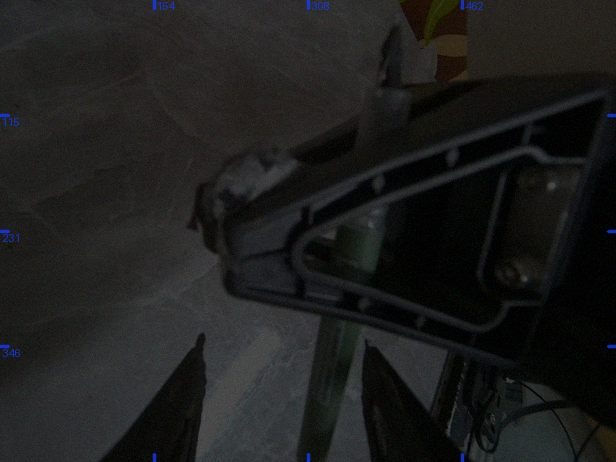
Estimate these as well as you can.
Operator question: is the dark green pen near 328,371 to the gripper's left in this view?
no
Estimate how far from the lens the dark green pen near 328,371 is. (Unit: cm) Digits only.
7.5
